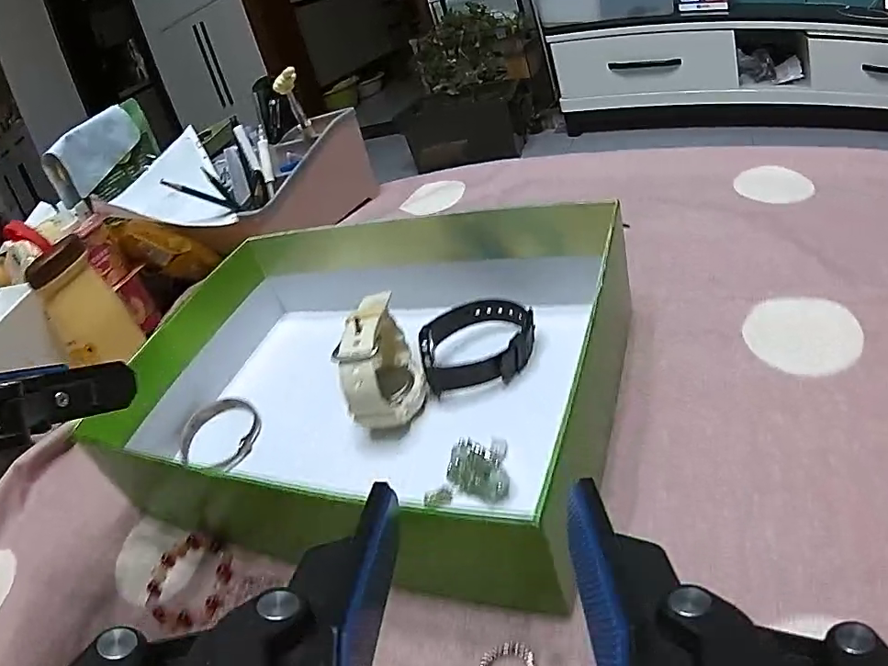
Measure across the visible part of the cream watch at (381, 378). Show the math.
Real size ≈ 6.8 cm
Opposite edges: (357, 308), (398, 426)
Apparent size = √((398 − 357)² + (426 − 308)²) = 125 px
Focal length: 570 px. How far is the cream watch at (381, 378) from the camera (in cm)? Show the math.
Depth = focal length × real size / apparent size = 570 × 6.8 / 125 = 31.0 cm
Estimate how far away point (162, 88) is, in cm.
259.9
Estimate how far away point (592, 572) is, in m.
0.094
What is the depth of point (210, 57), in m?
2.384
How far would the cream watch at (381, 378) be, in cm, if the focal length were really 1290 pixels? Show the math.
Depth = focal length × real size / apparent size = 1290 × 6.8 / 125 = 70.2 cm
